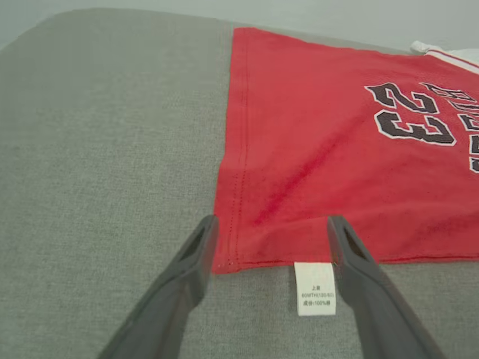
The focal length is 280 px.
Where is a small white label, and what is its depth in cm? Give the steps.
Pixel: (314, 279)
Edge pixels: (313, 263), (318, 315)
Size in the image = √((318 − 313)² + (315 − 263)²) = 52 px
Physical size ≈ 3.0 cm
Distance from the camera = focal length × physical size ÷ size in the image = 280 × 3.0 ÷ 52 = 16.2 cm
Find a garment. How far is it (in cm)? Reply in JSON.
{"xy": [412, 144], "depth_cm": 24.1}
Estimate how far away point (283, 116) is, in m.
0.238
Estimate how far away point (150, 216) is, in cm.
18.0
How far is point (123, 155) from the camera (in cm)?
20.1
